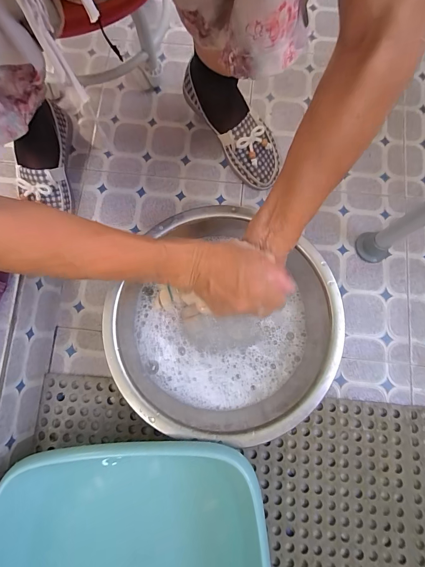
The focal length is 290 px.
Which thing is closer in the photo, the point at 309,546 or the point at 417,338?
the point at 309,546

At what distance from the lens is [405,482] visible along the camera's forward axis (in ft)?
1.471

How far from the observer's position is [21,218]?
0.255 metres

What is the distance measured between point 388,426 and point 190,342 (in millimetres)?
339

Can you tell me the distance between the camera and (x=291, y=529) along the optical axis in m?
0.438

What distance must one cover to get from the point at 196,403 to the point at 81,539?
9.71 inches

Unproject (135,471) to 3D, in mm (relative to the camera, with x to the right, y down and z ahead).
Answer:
(-121, 294, 460)

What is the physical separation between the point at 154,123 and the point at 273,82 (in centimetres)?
25.2

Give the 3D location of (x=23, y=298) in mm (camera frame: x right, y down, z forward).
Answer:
(-269, 22, 417)

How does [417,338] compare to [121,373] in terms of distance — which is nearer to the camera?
[121,373]

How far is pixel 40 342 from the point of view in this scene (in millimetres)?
468

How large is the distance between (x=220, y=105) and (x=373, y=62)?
29.8cm

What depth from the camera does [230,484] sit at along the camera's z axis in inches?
18.20

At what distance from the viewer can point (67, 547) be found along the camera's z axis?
0.408 metres

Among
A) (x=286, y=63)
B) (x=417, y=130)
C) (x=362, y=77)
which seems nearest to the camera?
(x=286, y=63)

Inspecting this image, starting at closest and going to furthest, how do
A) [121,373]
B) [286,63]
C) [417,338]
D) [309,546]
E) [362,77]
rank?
[286,63]
[362,77]
[121,373]
[309,546]
[417,338]

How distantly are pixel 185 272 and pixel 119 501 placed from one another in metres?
0.387

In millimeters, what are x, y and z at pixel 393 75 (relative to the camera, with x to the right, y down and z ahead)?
(153, -176, 248)

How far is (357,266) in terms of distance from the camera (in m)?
0.515

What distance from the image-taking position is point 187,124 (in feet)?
1.895

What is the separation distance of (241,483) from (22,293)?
43.6 cm

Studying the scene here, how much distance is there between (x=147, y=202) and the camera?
0.547 meters

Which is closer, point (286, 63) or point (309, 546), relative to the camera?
point (286, 63)
